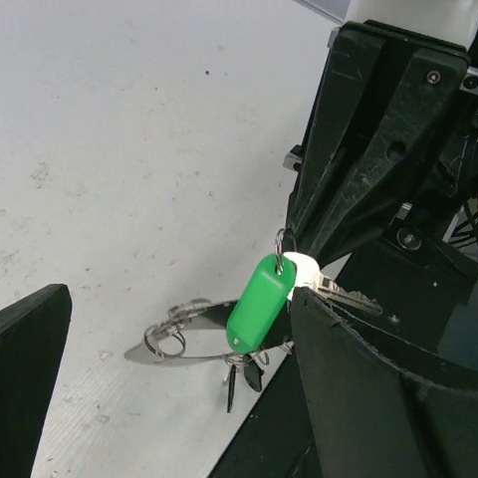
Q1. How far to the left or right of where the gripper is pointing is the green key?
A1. Maybe 35 mm right.

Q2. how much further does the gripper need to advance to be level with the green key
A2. The green key is 21 mm ahead.

